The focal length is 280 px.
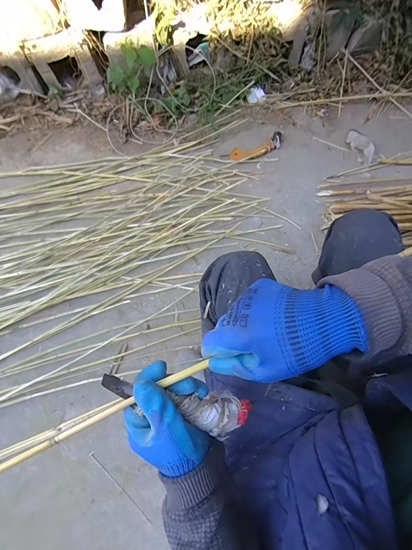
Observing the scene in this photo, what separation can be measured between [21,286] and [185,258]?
0.51m

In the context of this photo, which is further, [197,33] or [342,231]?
[197,33]

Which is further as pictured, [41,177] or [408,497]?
[41,177]

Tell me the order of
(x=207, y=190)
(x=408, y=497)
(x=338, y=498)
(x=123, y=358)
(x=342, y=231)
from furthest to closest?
1. (x=207, y=190)
2. (x=123, y=358)
3. (x=342, y=231)
4. (x=408, y=497)
5. (x=338, y=498)

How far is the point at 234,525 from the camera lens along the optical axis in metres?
0.30

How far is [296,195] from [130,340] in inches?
29.54

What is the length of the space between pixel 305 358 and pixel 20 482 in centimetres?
87.3

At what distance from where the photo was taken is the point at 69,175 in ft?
3.38

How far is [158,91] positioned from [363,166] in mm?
841

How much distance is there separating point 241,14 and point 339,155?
631 mm

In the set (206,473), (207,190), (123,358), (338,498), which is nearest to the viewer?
(338,498)

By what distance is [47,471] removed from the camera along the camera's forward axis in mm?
736

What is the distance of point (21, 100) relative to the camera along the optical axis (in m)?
1.11

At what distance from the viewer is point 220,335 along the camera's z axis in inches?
9.94

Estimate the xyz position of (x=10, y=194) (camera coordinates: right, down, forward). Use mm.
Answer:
(-686, -284, 999)

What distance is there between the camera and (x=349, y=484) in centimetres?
21.9

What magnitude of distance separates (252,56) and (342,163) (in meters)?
0.55

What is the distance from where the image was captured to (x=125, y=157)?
3.505ft

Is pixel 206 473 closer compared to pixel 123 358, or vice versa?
pixel 206 473

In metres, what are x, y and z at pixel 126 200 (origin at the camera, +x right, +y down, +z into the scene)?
(-0.276, -0.257, 0.987)

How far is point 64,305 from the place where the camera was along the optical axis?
34.55 inches

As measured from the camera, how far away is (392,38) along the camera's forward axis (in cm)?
112.5

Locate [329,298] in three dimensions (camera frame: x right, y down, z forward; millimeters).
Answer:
(103, 20, 237)
